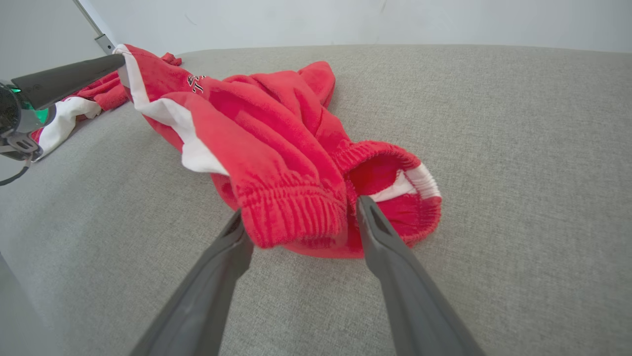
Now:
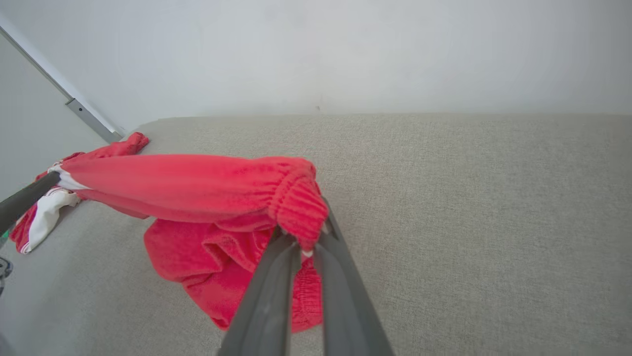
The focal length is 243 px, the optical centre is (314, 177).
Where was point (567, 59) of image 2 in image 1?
out of view
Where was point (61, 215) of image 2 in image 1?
[77, 126]
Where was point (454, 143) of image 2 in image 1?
[578, 64]
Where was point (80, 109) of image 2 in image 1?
[108, 45]
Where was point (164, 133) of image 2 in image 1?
[202, 57]
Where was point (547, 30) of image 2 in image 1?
out of view
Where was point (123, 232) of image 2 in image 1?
[146, 137]
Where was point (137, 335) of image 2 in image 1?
[152, 244]
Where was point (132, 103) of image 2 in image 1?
[163, 43]
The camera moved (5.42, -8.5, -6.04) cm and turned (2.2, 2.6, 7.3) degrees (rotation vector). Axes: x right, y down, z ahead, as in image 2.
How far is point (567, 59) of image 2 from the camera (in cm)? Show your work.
In image 1: out of view, so can't triangulate
Depth: about 33.6 cm
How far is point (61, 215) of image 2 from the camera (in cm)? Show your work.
In image 1: (77, 126)
Lens distortion: too large to triangulate
Depth: about 41.1 cm
